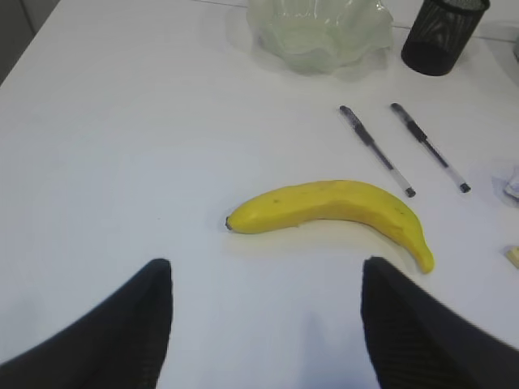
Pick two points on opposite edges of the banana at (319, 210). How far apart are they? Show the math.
True span: about 16.5 cm
Endpoints: (255, 197), (422, 233)
Apparent span = sqrt((422 - 255)^2 + (233 - 197)^2) = 171 px
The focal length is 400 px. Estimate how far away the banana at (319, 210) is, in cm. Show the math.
Depth = focal length * true span / apparent span = 400 * 16.5 / 171 = 38.6 cm
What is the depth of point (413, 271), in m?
0.389
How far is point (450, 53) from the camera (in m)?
0.574
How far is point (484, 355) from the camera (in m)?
0.070
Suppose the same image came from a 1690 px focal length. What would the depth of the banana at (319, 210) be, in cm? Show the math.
Depth = focal length * true span / apparent span = 1690 * 16.5 / 171 = 163.1 cm
